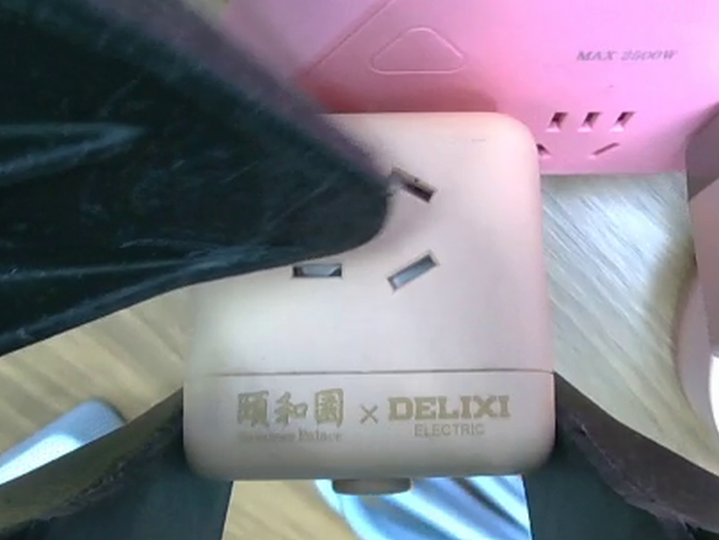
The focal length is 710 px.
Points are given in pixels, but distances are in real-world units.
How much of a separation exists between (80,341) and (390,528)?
11.8 cm

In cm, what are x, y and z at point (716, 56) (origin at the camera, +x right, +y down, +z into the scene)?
(5.5, -3.3, 10.5)

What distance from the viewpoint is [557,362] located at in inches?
9.27

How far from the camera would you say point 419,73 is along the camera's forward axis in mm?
113

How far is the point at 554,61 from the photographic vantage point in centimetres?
10.8

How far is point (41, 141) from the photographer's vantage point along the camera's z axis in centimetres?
6.7

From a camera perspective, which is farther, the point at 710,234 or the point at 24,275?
the point at 710,234

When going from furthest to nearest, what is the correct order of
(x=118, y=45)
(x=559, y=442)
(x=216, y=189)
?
(x=559, y=442) > (x=216, y=189) > (x=118, y=45)

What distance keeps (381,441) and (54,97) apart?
0.064 metres

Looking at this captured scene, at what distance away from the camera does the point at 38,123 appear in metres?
0.065

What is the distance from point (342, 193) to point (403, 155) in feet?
0.081

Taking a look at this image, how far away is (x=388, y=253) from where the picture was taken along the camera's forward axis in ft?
0.359

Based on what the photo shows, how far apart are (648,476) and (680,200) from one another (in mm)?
153

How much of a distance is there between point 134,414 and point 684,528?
211 mm

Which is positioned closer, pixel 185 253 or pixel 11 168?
pixel 11 168

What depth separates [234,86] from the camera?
7.1 cm

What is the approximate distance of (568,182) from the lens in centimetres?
21.4

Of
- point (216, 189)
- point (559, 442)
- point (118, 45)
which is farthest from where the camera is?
point (559, 442)

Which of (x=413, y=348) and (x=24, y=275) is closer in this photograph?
(x=24, y=275)

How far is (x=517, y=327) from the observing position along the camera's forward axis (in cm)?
10.6

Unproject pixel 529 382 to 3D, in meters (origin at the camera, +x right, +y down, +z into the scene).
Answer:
(0.026, 0.017, 0.104)

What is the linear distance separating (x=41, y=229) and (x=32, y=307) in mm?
12

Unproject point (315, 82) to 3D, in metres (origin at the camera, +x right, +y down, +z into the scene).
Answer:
(-0.007, -0.031, 0.119)
